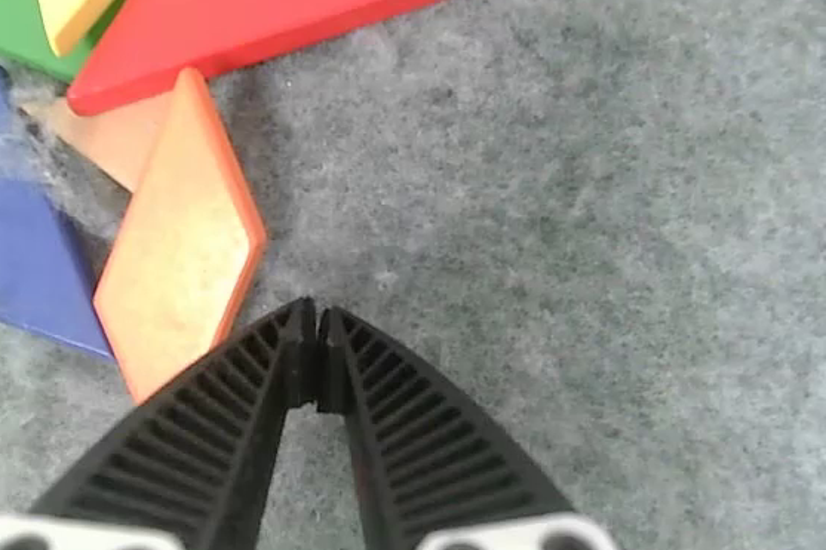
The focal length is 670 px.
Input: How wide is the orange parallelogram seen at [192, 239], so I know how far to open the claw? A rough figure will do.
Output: 3 centimeters
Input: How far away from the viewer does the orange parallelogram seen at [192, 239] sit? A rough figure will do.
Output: 12 centimeters
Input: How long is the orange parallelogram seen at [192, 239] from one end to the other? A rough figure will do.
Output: 5 centimeters
